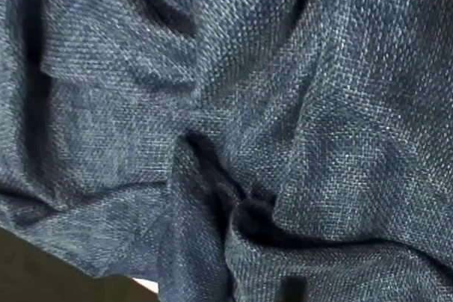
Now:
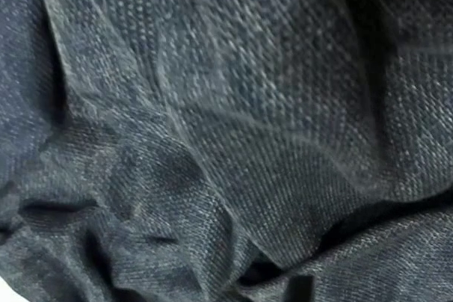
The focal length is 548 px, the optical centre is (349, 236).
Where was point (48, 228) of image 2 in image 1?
out of view
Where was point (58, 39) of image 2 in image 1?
out of view
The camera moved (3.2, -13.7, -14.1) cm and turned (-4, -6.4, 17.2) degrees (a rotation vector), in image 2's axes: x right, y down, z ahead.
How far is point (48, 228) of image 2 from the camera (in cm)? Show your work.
Match in image 1: out of view, so can't triangulate
Depth ≈ 48.6 cm
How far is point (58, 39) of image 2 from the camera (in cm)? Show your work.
Match in image 1: out of view, so can't triangulate
Depth ≈ 34.4 cm
